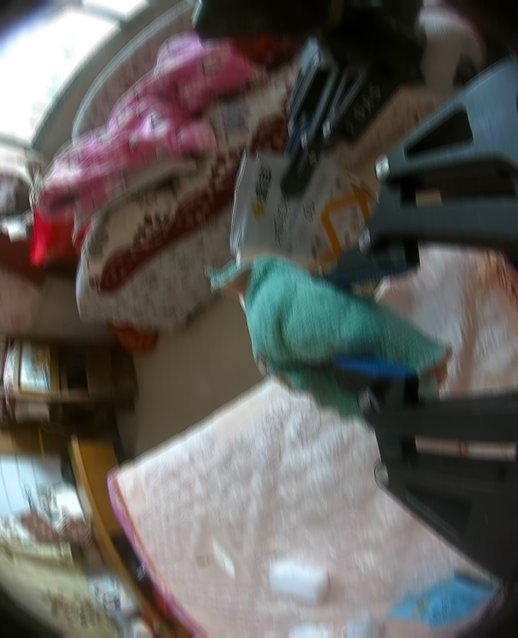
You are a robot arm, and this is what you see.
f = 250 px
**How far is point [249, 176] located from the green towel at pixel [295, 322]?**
12 centimetres

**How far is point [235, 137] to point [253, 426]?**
Best guess: 59 centimetres.

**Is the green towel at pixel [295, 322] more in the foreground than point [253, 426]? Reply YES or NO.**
YES

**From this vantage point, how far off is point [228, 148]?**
47 centimetres.

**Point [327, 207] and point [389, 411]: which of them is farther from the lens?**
Point [327, 207] is the farther one.

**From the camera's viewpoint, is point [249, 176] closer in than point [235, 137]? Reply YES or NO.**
YES

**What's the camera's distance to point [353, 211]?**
It's 17 centimetres away.

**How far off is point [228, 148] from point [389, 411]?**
Estimated: 61 centimetres.

